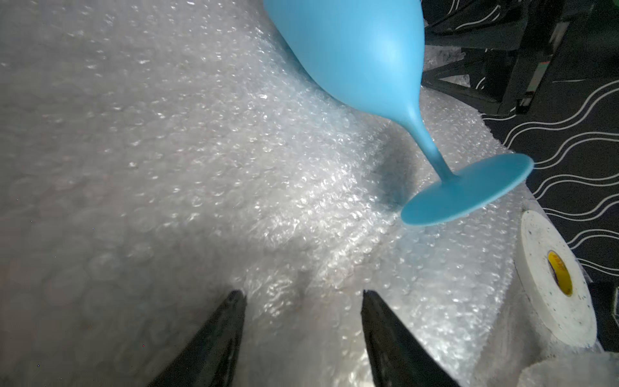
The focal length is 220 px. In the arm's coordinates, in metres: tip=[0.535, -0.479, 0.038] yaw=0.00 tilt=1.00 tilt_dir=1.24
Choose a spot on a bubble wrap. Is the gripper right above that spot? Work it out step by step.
Bubble wrap: pixel (192, 178)
Where the gripper would land: (294, 307)
Offset right in the picture: about -0.056 m
Offset up in the picture: about 0.052 m
Picture right, in the arm's axes = (cos(yaw), sin(yaw)) = (cos(0.00), sin(0.00)) = (1.000, 0.000)
Picture up, in the arm's axes = (-sin(yaw), cos(yaw)) = (0.000, 1.000)
Move = offset right * picture right + offset up * picture up = -0.056 * (1.000, 0.000) + 0.052 * (0.000, 1.000) = (-0.056, 0.052) m
Target = tip + move = (0.535, -0.479) + (-0.056, 0.052) = (0.479, -0.427) m
Length of the move = sqrt((-0.056)^2 + 0.052^2) = 0.076 m
Lined up (within 0.02 m)? 0.076 >= 0.02, so no
